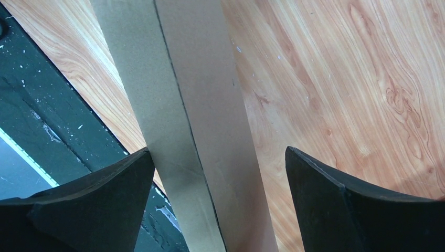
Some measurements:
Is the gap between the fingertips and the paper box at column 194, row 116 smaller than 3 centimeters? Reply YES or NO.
NO.
